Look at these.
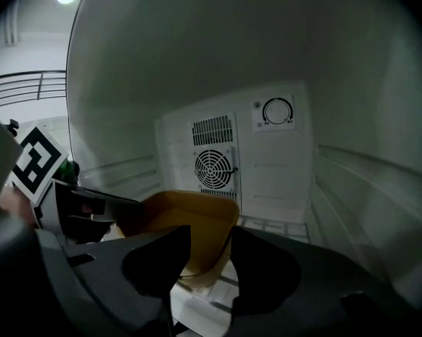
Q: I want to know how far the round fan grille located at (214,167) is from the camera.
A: The distance from the camera to the round fan grille located at (214,167) is 214 mm.
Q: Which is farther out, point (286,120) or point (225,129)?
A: Of point (286,120) and point (225,129), the one sitting further away is point (225,129).
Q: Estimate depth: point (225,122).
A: From the lens, point (225,122) is about 195 mm away.
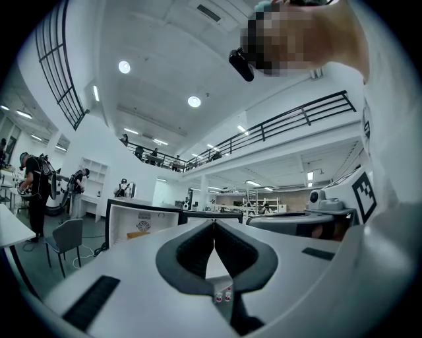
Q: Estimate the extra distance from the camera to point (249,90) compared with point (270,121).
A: Taking point (270,121) as the reference, point (249,90) is farther away by 429 mm.
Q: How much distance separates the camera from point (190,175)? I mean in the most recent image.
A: The camera's distance to point (190,175) comes out to 5084 mm.
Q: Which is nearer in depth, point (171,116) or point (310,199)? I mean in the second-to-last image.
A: Of the two, point (171,116) and point (310,199), the one nearest the camera is point (310,199).
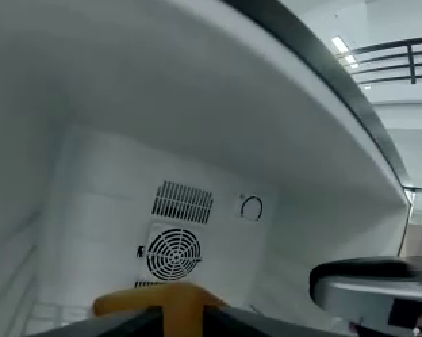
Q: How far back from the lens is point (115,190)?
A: The distance between the lens and point (115,190) is 228 mm.
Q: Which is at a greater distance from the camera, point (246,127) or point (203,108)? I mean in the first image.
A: As for point (246,127) and point (203,108), the farther away is point (203,108).
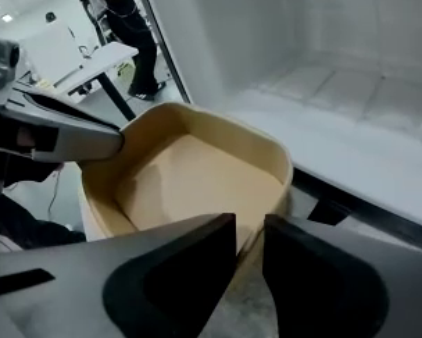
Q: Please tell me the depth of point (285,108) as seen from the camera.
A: The picture puts point (285,108) at a depth of 212 mm.
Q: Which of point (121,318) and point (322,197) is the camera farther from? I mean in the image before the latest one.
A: Between point (121,318) and point (322,197), the greater distance from the camera belongs to point (322,197).
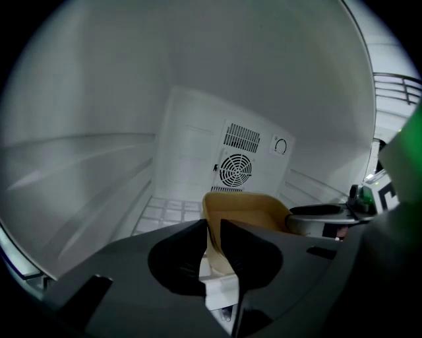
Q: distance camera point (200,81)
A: Point (200,81) sits 133 mm from the camera.
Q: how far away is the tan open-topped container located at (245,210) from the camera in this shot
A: The distance from the camera to the tan open-topped container located at (245,210) is 164 mm.
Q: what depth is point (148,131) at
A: The depth of point (148,131) is 118 mm.
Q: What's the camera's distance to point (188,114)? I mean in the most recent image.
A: The distance between the lens and point (188,114) is 169 mm.
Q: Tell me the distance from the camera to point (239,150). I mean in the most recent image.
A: The distance between the lens and point (239,150) is 217 mm.
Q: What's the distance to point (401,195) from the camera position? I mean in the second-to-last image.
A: The picture puts point (401,195) at a depth of 116 mm.
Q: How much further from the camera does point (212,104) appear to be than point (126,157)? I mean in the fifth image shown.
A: The front-to-back separation from point (126,157) back to point (212,104) is 93 mm.
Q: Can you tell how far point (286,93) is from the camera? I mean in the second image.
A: The range from the camera to point (286,93) is 2287 mm.
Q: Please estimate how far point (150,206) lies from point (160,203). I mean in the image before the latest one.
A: Taking depth into account, point (150,206) and point (160,203) are 10 mm apart.
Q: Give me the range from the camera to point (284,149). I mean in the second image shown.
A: The z-distance from the camera to point (284,149) is 1955 mm.
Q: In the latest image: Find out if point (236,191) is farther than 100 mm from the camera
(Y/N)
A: Y
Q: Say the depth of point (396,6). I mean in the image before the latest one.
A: The camera sees point (396,6) at a depth of 133 mm.
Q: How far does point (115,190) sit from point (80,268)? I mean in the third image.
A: Point (115,190) lies at a distance from point (80,268) of about 112 mm.
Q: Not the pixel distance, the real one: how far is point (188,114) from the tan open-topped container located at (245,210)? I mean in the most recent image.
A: The segment joining point (188,114) and the tan open-topped container located at (245,210) has a length of 203 mm.
